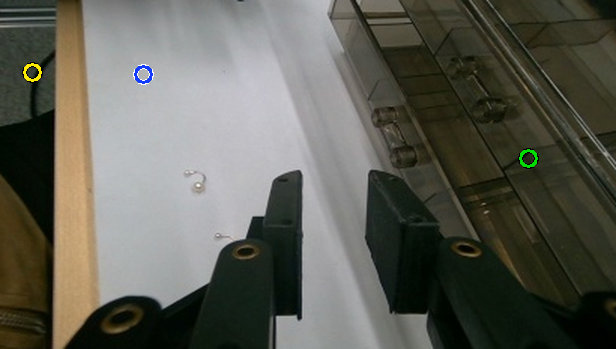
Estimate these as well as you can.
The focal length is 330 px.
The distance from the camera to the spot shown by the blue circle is 220 mm.
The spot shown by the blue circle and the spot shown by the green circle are 228 mm apart.
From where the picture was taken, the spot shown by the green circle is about 135 mm away.
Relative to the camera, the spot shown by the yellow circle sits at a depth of 932 mm.
